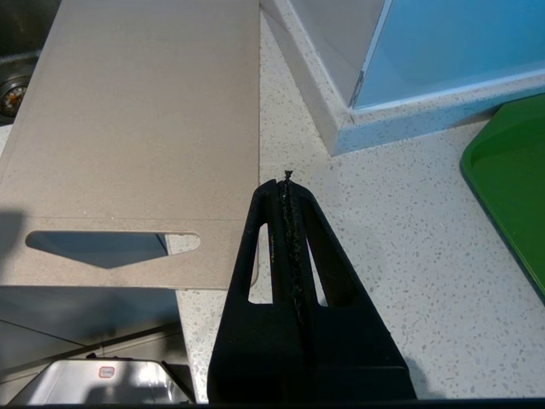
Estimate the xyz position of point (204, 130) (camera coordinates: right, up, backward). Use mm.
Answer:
(-68, 74, -361)

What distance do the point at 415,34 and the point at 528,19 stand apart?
3.89 inches

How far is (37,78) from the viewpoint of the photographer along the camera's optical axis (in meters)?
0.383

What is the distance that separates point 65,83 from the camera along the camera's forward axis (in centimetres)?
38.2

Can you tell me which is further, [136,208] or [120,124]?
[120,124]

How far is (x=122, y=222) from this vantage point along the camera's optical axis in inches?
12.32

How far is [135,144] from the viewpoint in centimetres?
35.1

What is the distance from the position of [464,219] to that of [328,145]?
0.453ft

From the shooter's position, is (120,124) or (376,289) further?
(120,124)

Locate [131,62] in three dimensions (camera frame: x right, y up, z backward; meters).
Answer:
(-0.160, 0.161, -0.399)

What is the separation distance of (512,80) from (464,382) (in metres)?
0.277

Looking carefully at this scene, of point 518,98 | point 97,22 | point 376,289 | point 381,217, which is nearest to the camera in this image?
point 376,289

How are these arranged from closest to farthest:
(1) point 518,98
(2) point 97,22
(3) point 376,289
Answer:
(3) point 376,289
(1) point 518,98
(2) point 97,22

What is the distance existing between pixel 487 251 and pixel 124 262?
0.311m

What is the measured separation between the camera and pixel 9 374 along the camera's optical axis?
1.007 metres

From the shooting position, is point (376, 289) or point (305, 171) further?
point (305, 171)

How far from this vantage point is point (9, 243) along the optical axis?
0.983 feet

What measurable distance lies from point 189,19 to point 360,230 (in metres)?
0.324

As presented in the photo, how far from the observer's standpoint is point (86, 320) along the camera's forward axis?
0.754 metres

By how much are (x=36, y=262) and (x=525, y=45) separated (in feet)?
1.493

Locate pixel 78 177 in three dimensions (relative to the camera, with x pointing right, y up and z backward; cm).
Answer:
(-18.4, 2.6, -33.1)

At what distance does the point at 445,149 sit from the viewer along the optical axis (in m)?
0.367

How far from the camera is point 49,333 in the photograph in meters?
0.770
